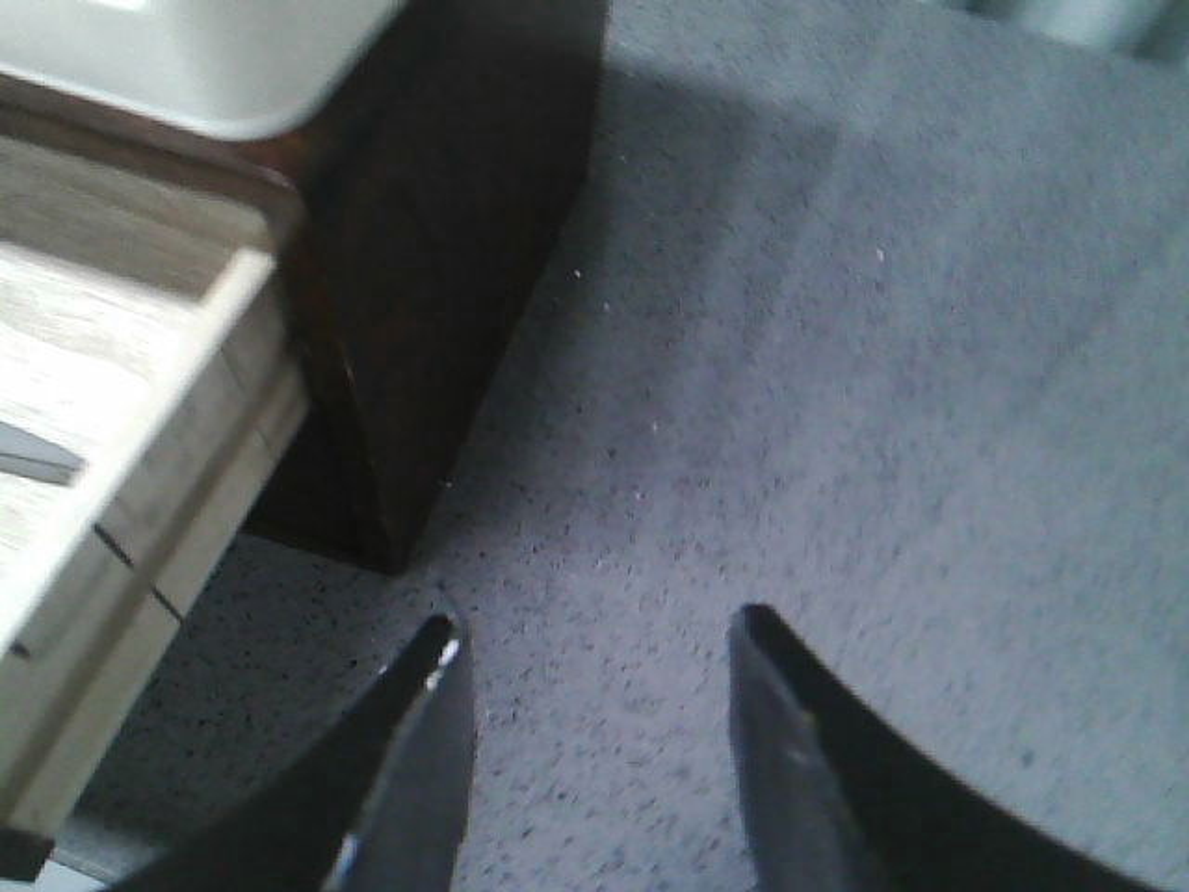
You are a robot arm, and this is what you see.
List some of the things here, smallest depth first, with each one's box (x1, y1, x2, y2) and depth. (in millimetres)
1. white plastic tray: [0, 0, 407, 139]; 178 mm
2. dark brown wooden cabinet: [0, 0, 608, 571]; 249 mm
3. open white drawer: [0, 139, 308, 847]; 260 mm

